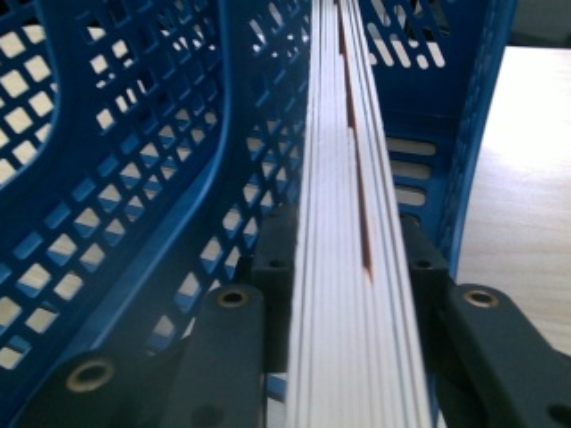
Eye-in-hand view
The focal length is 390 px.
### Give an estimate of the distance between the point at <154, 72> and the point at <109, 132>. I need it in cm.
Approx. 4.5 centimeters.

### Need depth of the point at <109, 132> from the camera. I need it in cm.
Approx. 19.6 centimeters.

### Which of the point at <109, 47> and the point at <455, 29> is at the front, depth-wise?
The point at <109, 47>.

### How far is the point at <0, 66> from where the picture was taken in cm?
Approx. 22.1 centimeters.

### Find how much deeper the point at <154, 72> is than the point at <45, 225> in this image. I need it in cm.
Approx. 4.1 centimeters.

### Work out how far the point at <0, 66> is from the point at <109, 47>. I need it in cm.
Approx. 8.5 centimeters.

